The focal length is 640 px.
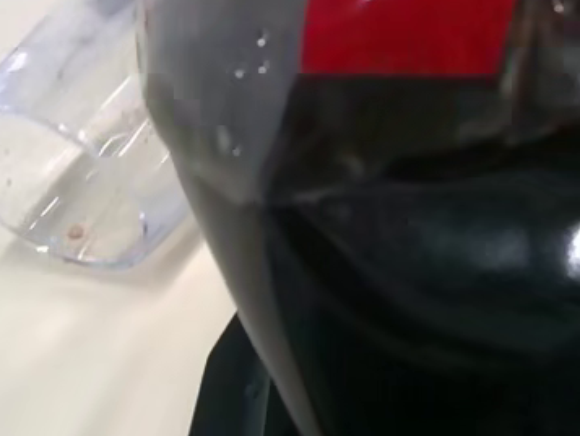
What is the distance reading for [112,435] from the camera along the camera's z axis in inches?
6.68

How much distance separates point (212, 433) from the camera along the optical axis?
66mm

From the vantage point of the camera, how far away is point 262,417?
0.07 meters

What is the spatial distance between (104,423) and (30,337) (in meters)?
0.04

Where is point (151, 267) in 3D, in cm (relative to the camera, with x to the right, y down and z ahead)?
(-4.4, 1.5, 21.3)

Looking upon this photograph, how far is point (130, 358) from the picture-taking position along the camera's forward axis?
18.7 cm

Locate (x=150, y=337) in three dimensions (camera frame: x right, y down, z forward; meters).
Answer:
(-0.039, 0.034, 0.191)

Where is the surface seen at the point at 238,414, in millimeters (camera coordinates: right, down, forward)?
(-5, 20, 68)

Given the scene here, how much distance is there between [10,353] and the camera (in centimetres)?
19.7

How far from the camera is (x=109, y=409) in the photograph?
17.6 centimetres

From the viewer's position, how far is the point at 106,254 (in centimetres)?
21.8

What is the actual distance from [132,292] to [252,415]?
0.14 meters

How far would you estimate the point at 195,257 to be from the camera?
20.8cm

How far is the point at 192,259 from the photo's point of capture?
20.9cm
